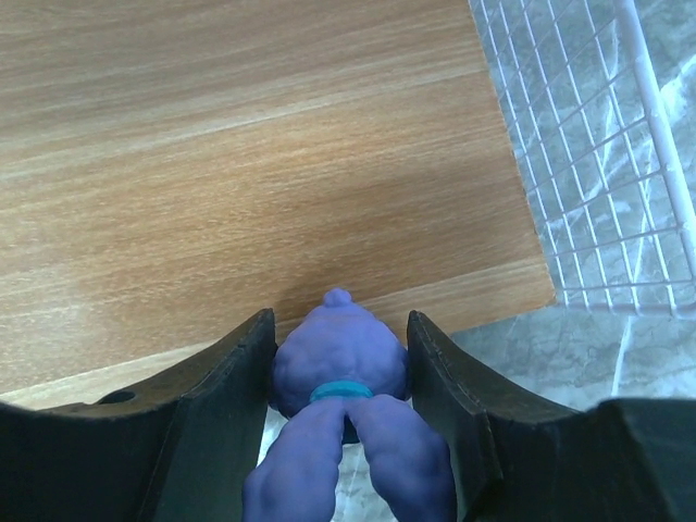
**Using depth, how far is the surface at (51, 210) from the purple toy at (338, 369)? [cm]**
12.5 cm

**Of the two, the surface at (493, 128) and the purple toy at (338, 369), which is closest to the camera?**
the purple toy at (338, 369)

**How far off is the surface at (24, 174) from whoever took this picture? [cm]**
15.5 cm

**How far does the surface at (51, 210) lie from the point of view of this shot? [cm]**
15.5 cm

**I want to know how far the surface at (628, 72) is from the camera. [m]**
0.184 m

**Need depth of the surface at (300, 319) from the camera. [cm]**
15.7 cm

